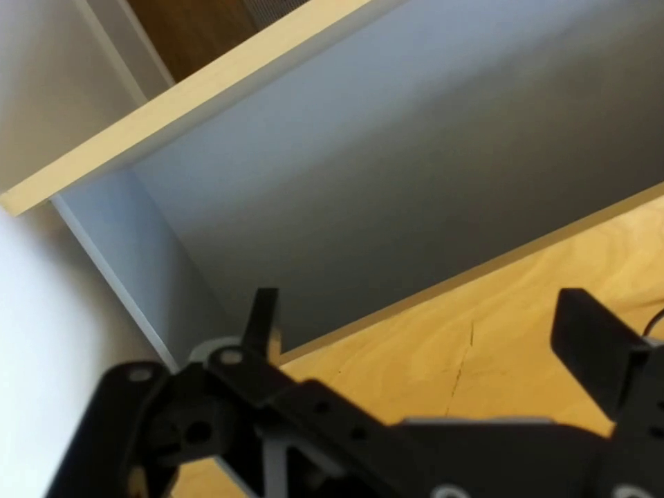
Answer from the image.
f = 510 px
Which of the surface at (461, 179) or the surface at (449, 288) is the shorter distance from the camera? Use a full sentence. -> Looking at the surface at (461, 179) and the surface at (449, 288), the camera sits closer to the surface at (449, 288).
Does the camera see the surface at (370, 262) from a shorter distance than the surface at (351, 43)? Yes or no? -> No.
In this picture, how far from the camera is the surface at (122, 347) in metres? Use a full sentence. -> The z-distance from the camera to the surface at (122, 347) is 0.561 m.
Estimate depth: the surface at (486, 253). (in metres) Use a full sentence. -> In this image, the depth of the surface at (486, 253) is roughly 0.647 m.
From where this photo was taken, how far away is the surface at (485, 131) in metres? Use a full sentence. -> Seen from the camera, the surface at (485, 131) lies at a depth of 0.594 m.
Calculate the distance from the surface at (449, 288) to the surface at (485, 131). (in metres) Use a full sentence. -> The vector from the surface at (449, 288) to the surface at (485, 131) has a length of 0.259 m.
